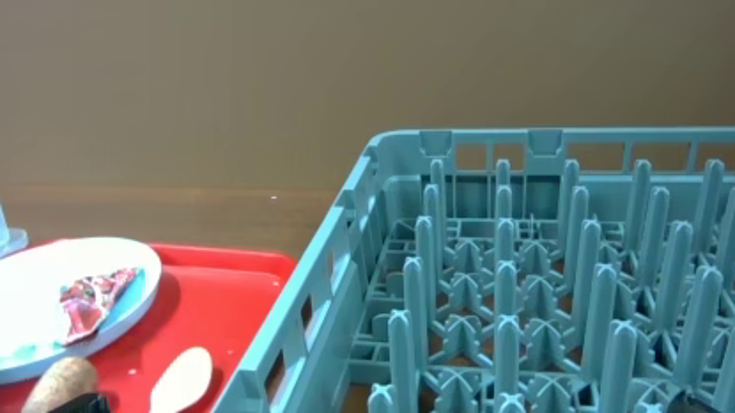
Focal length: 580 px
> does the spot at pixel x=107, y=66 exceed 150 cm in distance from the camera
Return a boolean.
false
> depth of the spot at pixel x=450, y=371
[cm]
34.7 cm
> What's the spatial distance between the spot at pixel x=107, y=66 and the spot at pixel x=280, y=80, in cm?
20.9 cm
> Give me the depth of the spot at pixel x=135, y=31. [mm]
641 mm
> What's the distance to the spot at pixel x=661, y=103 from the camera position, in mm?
549 mm
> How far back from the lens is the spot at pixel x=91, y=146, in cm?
72.0 cm
